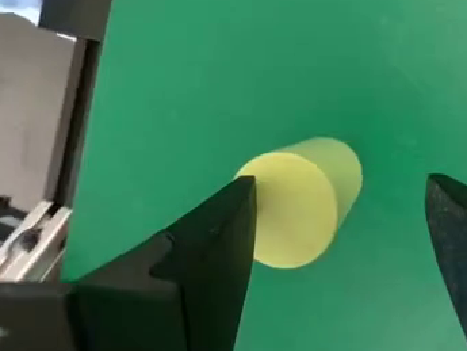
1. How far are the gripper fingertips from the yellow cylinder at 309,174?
0.012m
